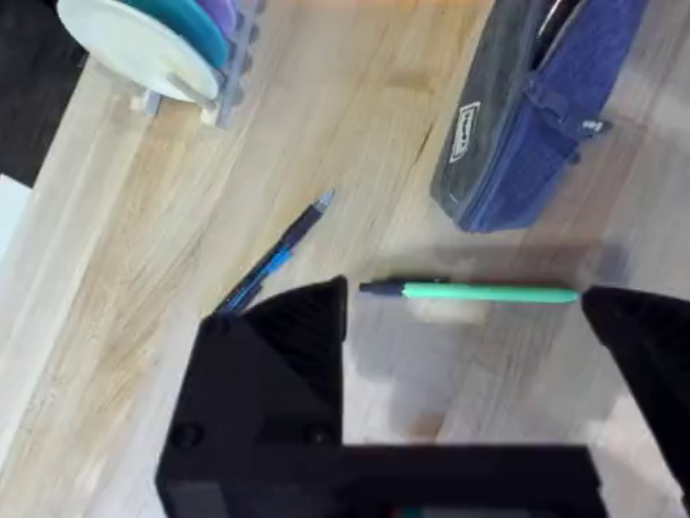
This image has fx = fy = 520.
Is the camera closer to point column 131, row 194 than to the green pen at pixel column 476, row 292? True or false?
false

